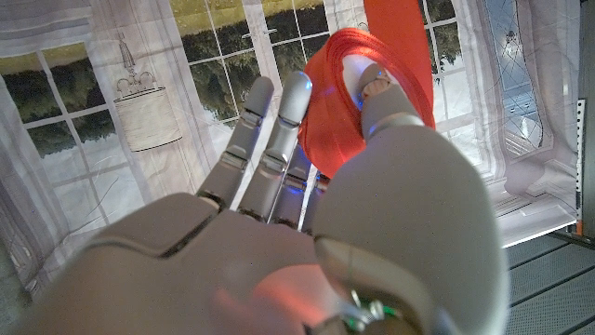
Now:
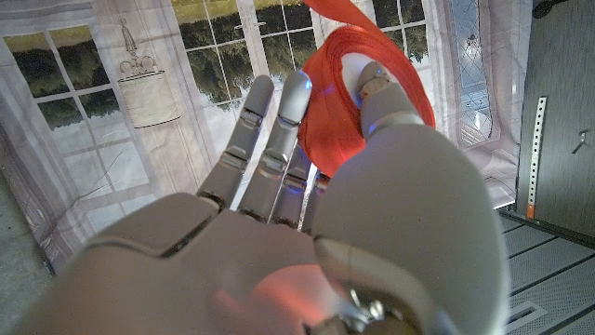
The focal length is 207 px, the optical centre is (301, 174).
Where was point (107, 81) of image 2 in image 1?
[102, 101]
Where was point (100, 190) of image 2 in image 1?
[93, 223]
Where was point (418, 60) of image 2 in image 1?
[451, 62]
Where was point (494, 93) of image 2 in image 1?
[541, 95]
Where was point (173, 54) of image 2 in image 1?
[174, 68]
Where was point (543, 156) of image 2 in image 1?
[587, 165]
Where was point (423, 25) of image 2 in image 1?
[454, 23]
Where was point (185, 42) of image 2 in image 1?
[188, 55]
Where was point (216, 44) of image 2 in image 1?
[221, 55]
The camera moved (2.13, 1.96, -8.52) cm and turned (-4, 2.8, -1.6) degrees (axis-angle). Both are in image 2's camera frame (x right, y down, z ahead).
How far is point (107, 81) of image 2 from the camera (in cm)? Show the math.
In image 1: (102, 101)
Lens distortion: small, but non-square pixels can throw off triangulation
Depth by eye ~ 50.7 cm
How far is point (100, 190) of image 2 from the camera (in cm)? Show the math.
In image 1: (93, 223)
Lens distortion: small
With the camera's turn undone = (93, 223) rotated by (4, -2.8, 1.6) degrees = (73, 204)
Shift in x = 73 - 100 = -27 px
Pixels from centre = 73 - 301 = -228 px
Depth = (focal length * move right - pixels from centre * move ahead) / shift = (207 * 2.13 - (-228) * (-8.52)) / (-27) = (440.91 - 1942.56) / (-27) = -1501.65 / (-27) = 55.6 cm
